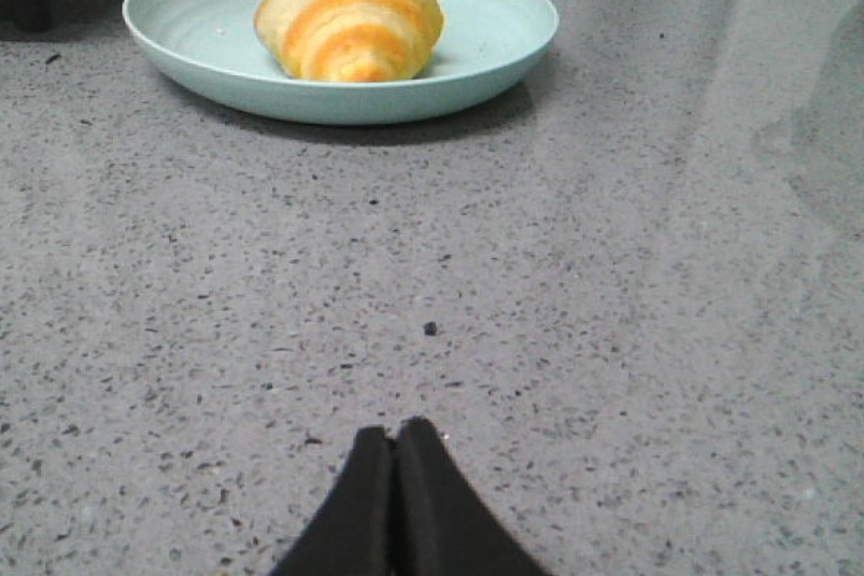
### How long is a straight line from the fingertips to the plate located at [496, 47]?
30.1 centimetres.

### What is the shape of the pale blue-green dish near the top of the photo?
The dish appears to be round, with a shallow raised rim.

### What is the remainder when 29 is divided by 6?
Five

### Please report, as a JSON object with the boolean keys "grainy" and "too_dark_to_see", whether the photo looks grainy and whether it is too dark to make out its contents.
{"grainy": true, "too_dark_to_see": false}

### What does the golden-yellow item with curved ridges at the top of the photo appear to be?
A croissant

